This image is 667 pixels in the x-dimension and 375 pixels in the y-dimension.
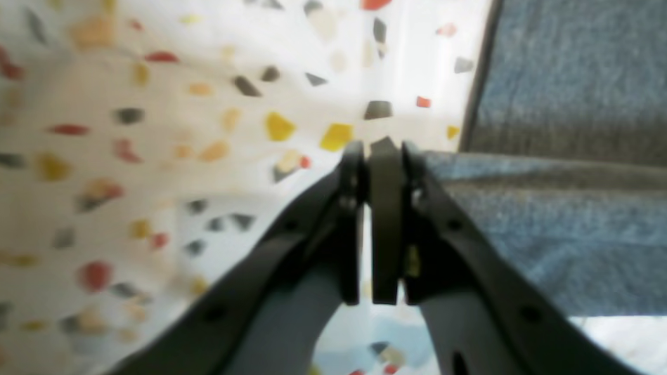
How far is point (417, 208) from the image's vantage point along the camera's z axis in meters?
0.093

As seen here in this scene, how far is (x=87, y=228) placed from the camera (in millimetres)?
184

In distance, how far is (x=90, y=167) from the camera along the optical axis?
18.1 centimetres

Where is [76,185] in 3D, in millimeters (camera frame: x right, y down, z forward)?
(-113, -1, 183)

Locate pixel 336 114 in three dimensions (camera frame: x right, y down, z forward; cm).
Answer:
(0.2, -3.1, 16.3)

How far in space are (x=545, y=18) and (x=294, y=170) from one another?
0.397 ft

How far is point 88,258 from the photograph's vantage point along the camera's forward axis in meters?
0.186

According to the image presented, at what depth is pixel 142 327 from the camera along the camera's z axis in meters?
0.186

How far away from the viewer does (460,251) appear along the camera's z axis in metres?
0.075

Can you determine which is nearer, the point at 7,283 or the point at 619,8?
the point at 619,8

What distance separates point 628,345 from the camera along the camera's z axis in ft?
0.504

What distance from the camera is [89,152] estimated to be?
0.181 m

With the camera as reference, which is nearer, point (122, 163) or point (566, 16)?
point (566, 16)

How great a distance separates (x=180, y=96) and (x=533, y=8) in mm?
152

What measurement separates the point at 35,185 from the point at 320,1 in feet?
0.492

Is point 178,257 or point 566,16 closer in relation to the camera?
point 566,16

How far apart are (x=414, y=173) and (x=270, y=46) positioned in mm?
96

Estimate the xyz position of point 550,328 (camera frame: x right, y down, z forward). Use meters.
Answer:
(0.035, 0.023, 0.058)

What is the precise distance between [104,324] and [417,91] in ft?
0.581

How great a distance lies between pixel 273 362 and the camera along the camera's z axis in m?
0.073

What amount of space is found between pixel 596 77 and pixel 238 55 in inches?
5.87
